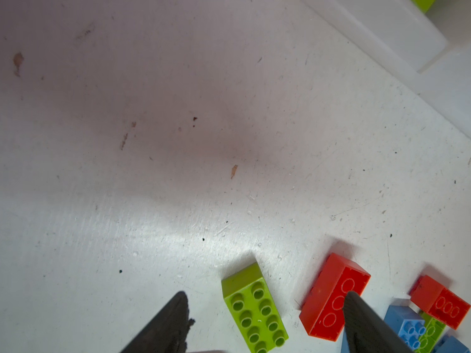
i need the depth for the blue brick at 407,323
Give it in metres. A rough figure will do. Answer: 0.22
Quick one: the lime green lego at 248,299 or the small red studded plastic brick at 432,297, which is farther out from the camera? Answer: small red studded plastic brick
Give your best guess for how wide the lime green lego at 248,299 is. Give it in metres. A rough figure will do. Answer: 0.03
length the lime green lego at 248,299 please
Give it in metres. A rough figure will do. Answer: 0.07
